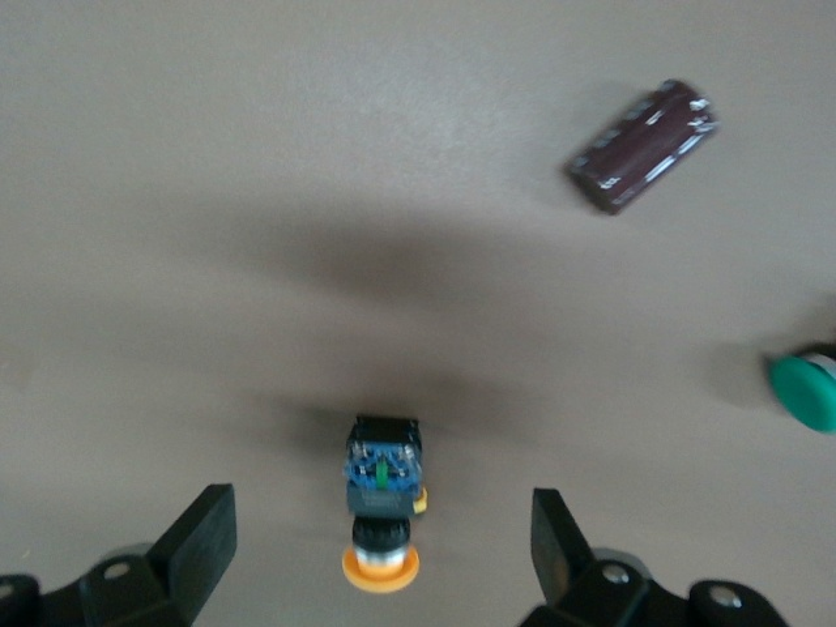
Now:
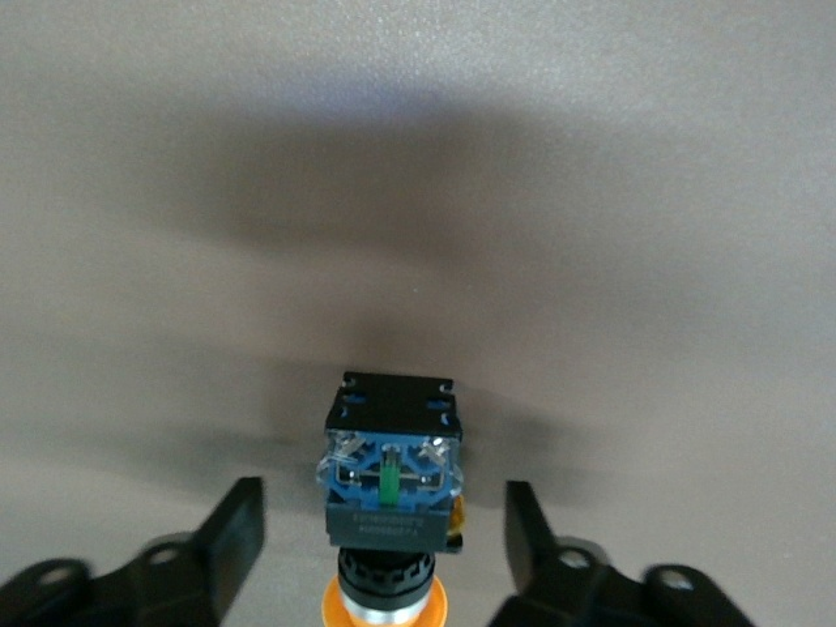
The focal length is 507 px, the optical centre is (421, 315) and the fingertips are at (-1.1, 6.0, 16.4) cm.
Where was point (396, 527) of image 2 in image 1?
[386, 502]
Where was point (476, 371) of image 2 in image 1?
[431, 414]
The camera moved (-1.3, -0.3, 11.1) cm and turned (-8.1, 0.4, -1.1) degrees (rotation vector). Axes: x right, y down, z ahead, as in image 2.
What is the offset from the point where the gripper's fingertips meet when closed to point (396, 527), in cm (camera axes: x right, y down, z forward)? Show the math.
Same point in image 1: (386, 502)
Lens distortion: small
Corrected for the turn = (386, 502) rotated by (8.1, -0.4, 1.1) degrees = (381, 423)
Disparity in y = 423 - 527 = -104 px
Pixels from centre = 423 - 315 = 108 px
Depth = (focal length · move down - pixels from centre · move ahead) / disparity = (507 · (-0.3) - 108 · 11.1) / (-104) = (-152.1 - 1198.8) / (-104) = -1350.9 / (-104) = 13.0 cm
Right of the camera = (x - centre x) · depth / focal length = (396 - 421) · 13.0 / 507 = -0.6 cm
Down from the camera = (y - centre y) · depth / focal length = (527 - 315) · 13.0 / 507 = 5.4 cm
Offset = (right, down, depth) - fingertips = (-0.6, 5.4, 13.0) - (-1.1, 6.0, 16.4) = (0.5, -0.6, -3.4) cm
Is that point where the fingertips would close? maybe
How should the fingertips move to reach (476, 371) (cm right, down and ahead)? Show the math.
Same point in image 1: (431, 414)
Lens distortion: small
Corrected for the turn = (431, 414) rotated by (8.1, -0.4, 1.1) degrees = (426, 341)
Disparity in x = 426 - 476 = -50 px
Pixels from centre = 426 - 421 = 5 px
Depth = (focal length · move right - pixels from centre · move ahead) / disparity = (507 · (-1.3) - 5 · 11.1) / (-50) = (-659.1 - 55.5) / (-50) = -714.6 / (-50) = 14.3 cm
Right of the camera = (x - centre x) · depth / focal length = (476 - 421) · 14.3 / 507 = 1.6 cm
Down from the camera = (y - centre y) · depth / focal length = (371 - 315) · 14.3 / 507 = 1.6 cm
Offset = (right, down, depth) - fingertips = (1.6, 1.6, 14.3) - (-1.1, 6.0, 16.4) = (2.7, -4.4, -2.1) cm
Is that point where the fingertips would close? no
